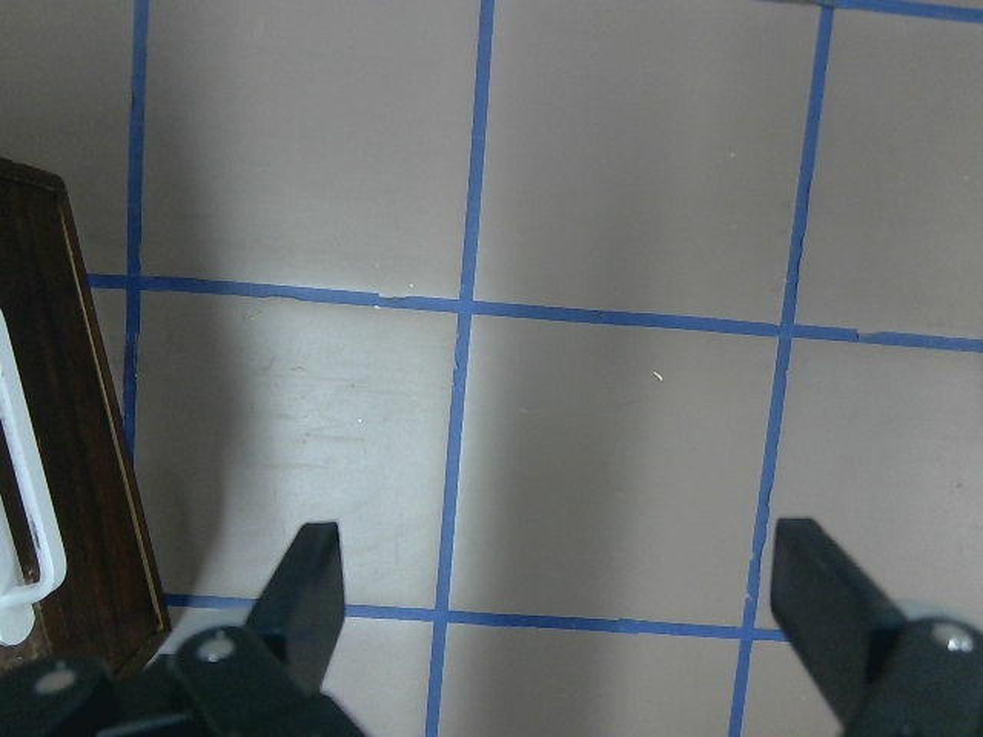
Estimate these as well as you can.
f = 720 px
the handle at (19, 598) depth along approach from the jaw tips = 16.0 centimeters
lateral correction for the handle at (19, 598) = Left
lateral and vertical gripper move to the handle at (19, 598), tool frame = Left 24.9 centimeters / down 11.0 centimeters
